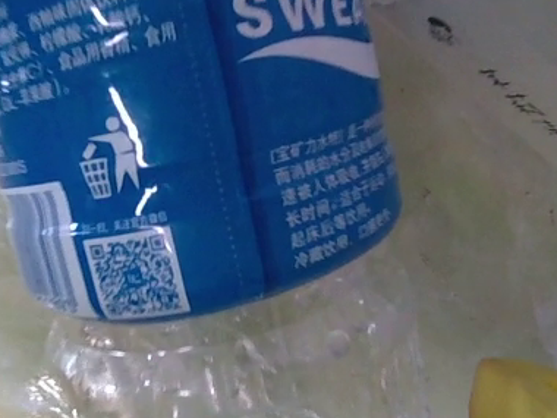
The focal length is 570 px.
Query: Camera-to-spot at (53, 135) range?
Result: 0.069 meters
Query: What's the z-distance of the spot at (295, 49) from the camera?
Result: 0.071 meters
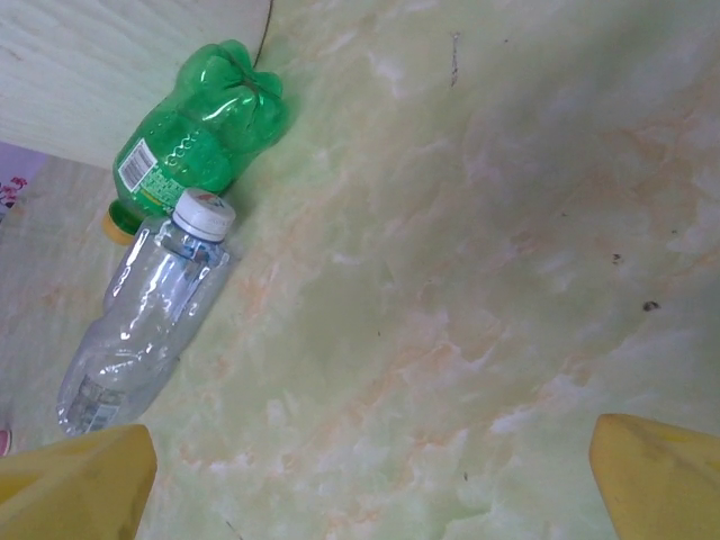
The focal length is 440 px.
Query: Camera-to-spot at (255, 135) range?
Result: 0.250 meters
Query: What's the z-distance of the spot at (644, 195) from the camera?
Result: 0.142 meters
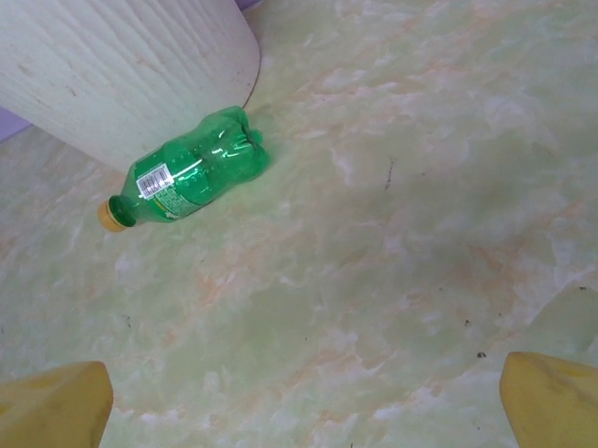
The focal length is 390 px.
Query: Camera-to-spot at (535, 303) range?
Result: 0.208 meters
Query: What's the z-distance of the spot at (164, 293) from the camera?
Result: 0.331 meters
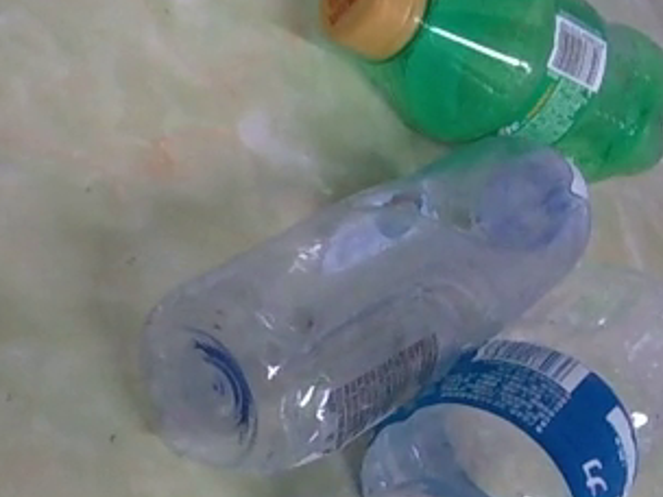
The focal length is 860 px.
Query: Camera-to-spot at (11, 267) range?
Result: 0.195 meters
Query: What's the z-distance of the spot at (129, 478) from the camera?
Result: 0.199 meters
